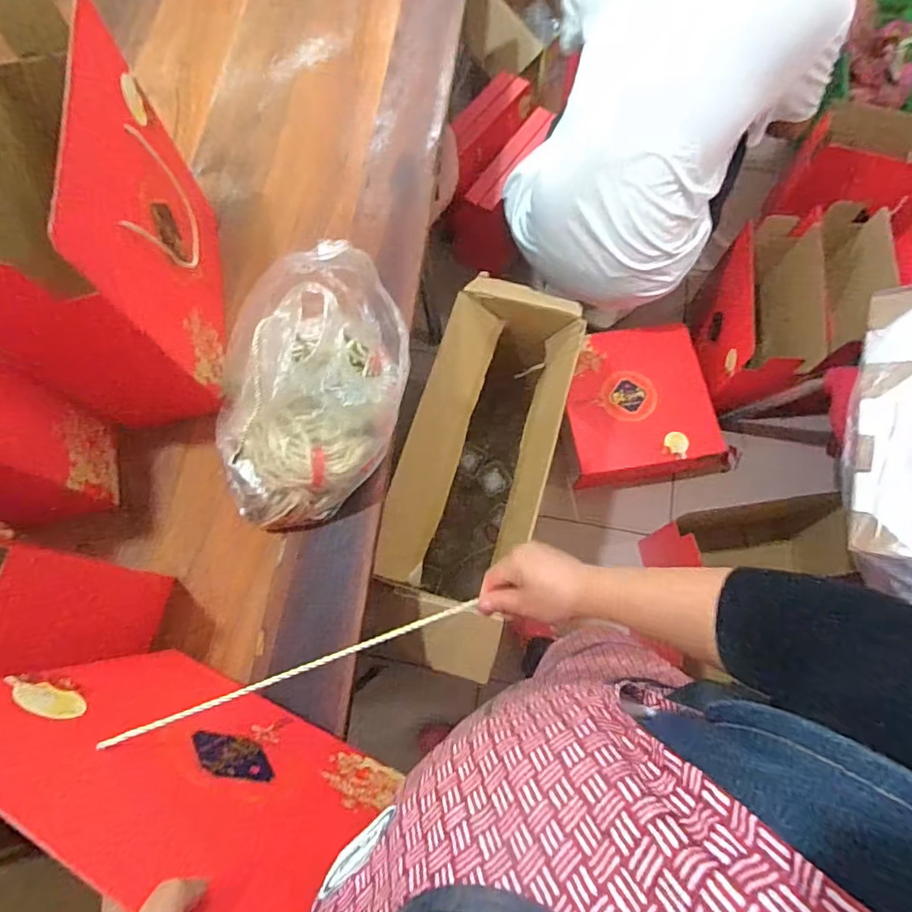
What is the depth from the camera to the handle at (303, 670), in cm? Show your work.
Edge pixels: (95, 748), (477, 603)
True size across the line of sight ~ 35.2 cm
Apparent size = sqrt((477 - 95)**2 + (748 - 603)**2) = 409 px
Focal length ~ 540 px
Distance = focal length * true size / apparent size = 540 * 35.2 / 409 = 46.5 cm
